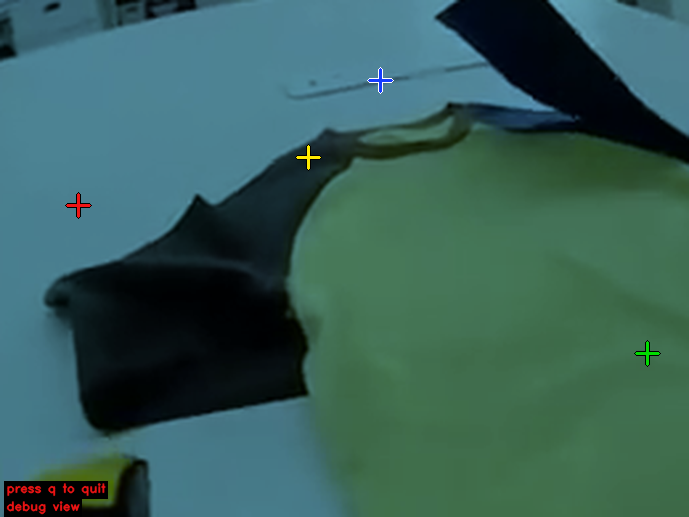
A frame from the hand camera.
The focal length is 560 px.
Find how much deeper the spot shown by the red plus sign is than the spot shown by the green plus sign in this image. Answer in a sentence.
From the viewpoint, the spot shown by the red plus sign is farther than the spot shown by the green plus sign by approximately 18.3 cm.
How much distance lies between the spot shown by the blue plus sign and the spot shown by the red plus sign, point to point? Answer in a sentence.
A string stretched from the spot shown by the blue plus sign to the spot shown by the red plus sign would measure 33.9 cm.
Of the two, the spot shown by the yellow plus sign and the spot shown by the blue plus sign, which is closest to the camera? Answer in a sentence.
Of the spot shown by the blue plus sign and the spot shown by the yellow plus sign, the one nearer the lens is the spot shown by the yellow plus sign.
